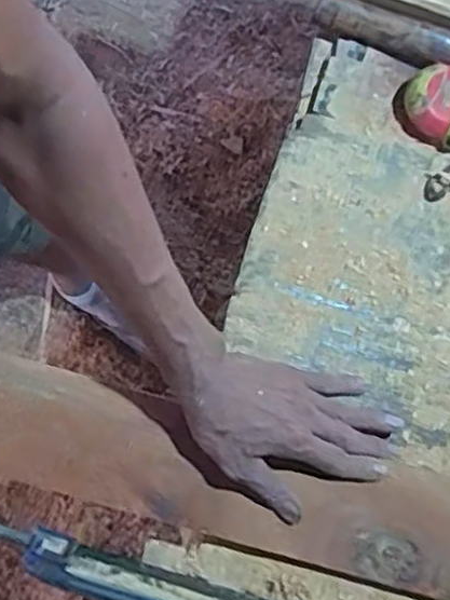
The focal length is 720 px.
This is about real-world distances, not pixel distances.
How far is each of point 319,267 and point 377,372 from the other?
0.355ft

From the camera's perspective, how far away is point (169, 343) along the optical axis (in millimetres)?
543

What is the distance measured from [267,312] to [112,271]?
21.4cm

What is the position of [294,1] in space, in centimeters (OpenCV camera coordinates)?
(14.4, -62.0, 147.8)

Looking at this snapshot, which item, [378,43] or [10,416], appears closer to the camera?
[10,416]

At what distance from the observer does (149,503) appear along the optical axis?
0.619m

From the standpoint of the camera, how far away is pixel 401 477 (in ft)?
2.160

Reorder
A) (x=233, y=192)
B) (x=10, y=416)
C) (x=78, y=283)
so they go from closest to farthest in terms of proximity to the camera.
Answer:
(x=10, y=416) → (x=78, y=283) → (x=233, y=192)

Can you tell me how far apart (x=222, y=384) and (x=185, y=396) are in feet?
0.114

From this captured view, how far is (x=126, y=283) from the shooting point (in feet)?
1.672

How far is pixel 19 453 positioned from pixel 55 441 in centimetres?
3.1

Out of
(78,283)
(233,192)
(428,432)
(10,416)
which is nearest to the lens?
(10,416)

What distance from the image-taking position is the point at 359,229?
700mm

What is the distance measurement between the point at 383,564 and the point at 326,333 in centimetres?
19.8

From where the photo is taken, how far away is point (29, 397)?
620mm

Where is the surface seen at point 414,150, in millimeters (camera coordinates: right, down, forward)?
(185, -148, 722)

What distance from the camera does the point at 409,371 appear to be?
0.687m

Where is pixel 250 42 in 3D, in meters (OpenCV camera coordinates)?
(0.054, -0.533, 1.470)

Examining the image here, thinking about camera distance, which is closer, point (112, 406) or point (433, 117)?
point (112, 406)

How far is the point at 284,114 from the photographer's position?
4.624 feet

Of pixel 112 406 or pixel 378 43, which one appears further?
pixel 378 43

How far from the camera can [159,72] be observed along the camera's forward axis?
1.456 m

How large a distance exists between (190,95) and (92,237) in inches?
40.89
